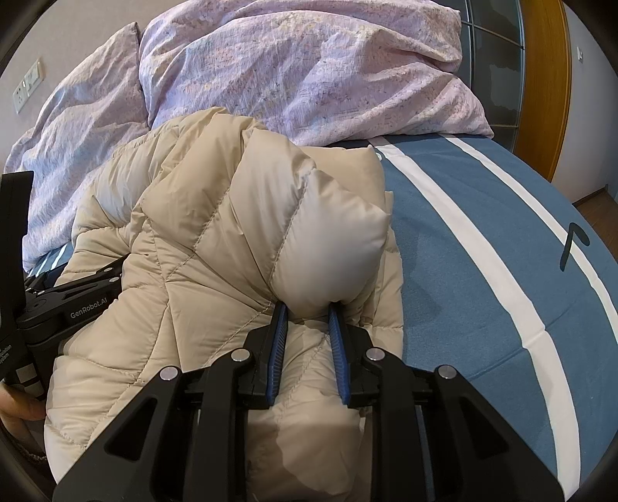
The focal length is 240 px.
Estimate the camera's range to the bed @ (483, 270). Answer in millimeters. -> Approx. 142 millimeters.
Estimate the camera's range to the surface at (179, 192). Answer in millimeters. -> Approx. 97 millimeters.
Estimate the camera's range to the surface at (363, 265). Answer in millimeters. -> Approx. 89 millimeters.
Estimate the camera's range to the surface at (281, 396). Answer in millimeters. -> Approx. 74 millimeters.
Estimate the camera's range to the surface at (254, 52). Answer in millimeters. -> Approx. 220 millimeters.
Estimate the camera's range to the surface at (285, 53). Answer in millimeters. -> Approx. 225 millimeters.
